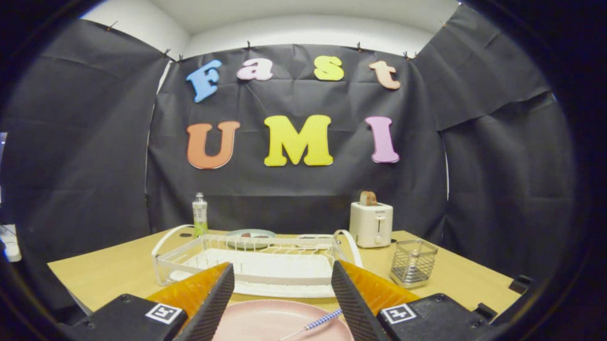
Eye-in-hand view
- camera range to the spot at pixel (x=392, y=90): 106.6 cm
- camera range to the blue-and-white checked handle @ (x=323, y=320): 19.0 cm
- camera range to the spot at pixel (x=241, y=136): 98.9 cm
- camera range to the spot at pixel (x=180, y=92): 99.7 cm
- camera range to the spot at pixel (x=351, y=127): 102.7 cm
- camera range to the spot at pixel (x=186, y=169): 94.0 cm
